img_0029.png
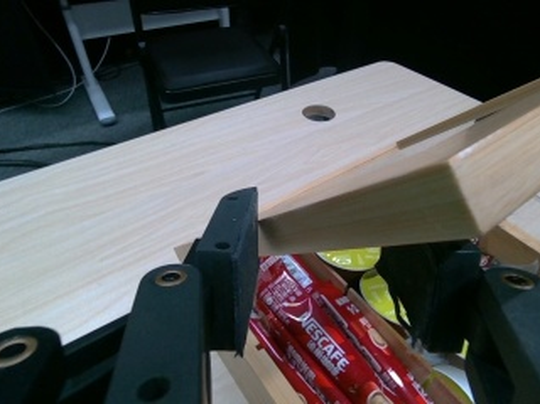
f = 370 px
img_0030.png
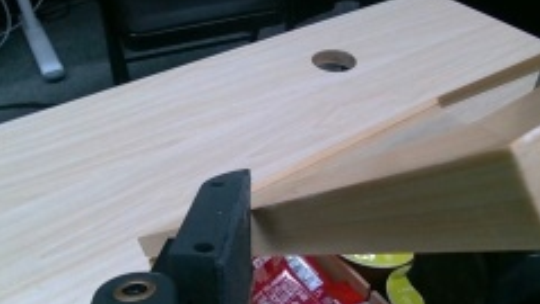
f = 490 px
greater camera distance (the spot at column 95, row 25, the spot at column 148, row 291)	The spot at column 95, row 25
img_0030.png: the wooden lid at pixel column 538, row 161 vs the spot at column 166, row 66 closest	The wooden lid at pixel column 538, row 161
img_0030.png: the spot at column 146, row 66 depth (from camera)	1.74 m
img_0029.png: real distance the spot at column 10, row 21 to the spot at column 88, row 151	0.52 m
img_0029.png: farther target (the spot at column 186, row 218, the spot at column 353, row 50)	The spot at column 353, row 50
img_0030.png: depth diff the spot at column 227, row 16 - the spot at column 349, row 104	0.67 m
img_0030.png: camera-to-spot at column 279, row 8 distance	1.19 m
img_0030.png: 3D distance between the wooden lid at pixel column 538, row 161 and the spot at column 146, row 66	1.77 m
